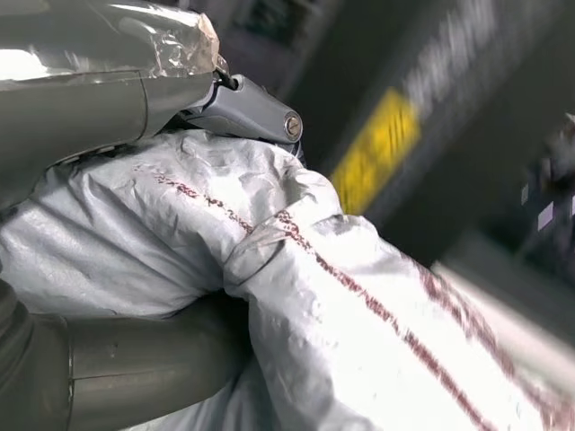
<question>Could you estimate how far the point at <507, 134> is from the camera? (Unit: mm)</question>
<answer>203 mm.</answer>
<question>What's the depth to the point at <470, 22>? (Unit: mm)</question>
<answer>191 mm.</answer>
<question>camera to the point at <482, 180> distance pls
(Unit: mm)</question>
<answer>215 mm.</answer>
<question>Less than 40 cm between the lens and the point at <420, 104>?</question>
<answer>Yes.</answer>
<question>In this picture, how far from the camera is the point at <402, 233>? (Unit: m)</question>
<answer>0.238 m.</answer>
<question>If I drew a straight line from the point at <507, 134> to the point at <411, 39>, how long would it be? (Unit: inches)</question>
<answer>2.7 in.</answer>
